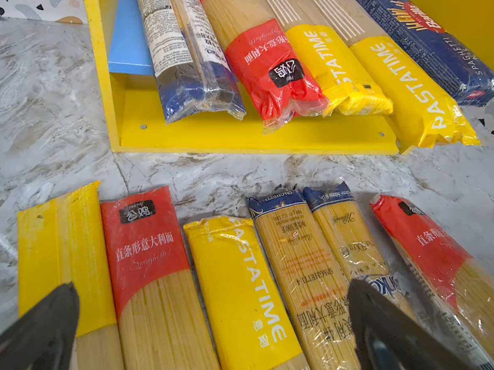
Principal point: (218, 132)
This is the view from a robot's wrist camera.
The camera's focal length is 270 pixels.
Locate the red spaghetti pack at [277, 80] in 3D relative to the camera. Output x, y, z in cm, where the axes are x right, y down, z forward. (6.0, -6.0, 25.8)
